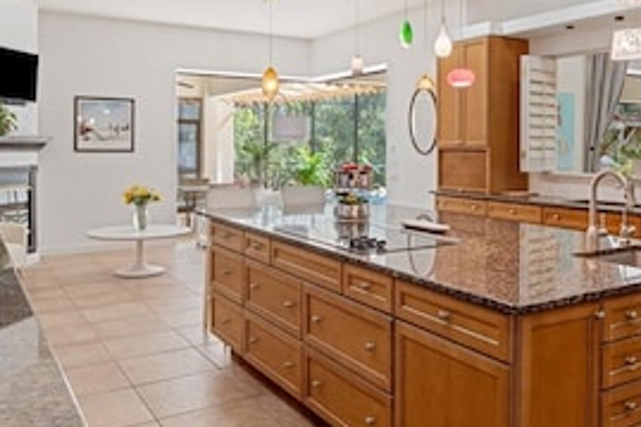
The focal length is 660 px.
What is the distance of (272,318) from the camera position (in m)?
3.42

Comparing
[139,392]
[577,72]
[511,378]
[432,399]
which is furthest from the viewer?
[577,72]

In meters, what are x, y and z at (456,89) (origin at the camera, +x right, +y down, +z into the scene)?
(1.29, -1.18, 6.01)

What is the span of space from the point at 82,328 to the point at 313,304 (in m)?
2.47

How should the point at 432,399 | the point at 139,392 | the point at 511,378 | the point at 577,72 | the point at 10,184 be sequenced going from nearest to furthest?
1. the point at 511,378
2. the point at 432,399
3. the point at 139,392
4. the point at 577,72
5. the point at 10,184

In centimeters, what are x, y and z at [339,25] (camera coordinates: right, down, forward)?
(27, -242, 819)

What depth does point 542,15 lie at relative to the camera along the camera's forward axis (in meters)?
5.32

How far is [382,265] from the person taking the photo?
2453mm

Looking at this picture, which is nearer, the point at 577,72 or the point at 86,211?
the point at 577,72

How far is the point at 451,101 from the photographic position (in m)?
6.10

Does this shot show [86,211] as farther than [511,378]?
Yes

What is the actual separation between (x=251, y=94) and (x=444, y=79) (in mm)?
4037

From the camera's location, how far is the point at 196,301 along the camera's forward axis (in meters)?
5.56

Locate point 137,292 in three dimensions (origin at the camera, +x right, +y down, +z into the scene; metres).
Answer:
(-1.53, 0.63, 5.89)

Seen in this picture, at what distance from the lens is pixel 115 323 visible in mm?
4962

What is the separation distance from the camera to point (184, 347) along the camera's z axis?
4.39 m

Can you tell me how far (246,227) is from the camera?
361 centimetres

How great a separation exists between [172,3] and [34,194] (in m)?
2.57

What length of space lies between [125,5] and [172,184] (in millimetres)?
2341

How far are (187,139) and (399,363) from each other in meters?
7.51

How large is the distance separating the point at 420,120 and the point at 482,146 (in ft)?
4.43

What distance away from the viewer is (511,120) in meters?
5.82

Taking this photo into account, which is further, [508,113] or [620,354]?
[508,113]
